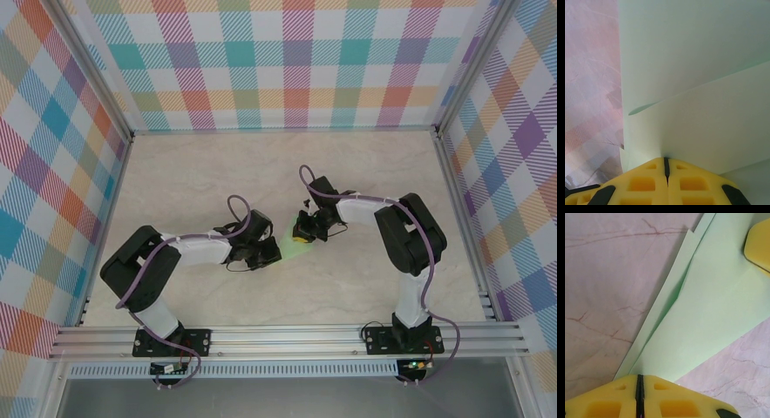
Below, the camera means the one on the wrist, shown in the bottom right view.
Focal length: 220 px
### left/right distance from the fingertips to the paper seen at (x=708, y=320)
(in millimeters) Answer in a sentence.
Lining my fingers up with the paper seen at (x=708, y=320) takes a sideways move of 33 millimeters right.

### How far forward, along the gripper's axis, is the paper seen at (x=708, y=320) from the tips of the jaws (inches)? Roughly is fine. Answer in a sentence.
The forward offset of the paper seen at (x=708, y=320) from the gripper's fingertips along the gripper's pointing direction is 1 inch.

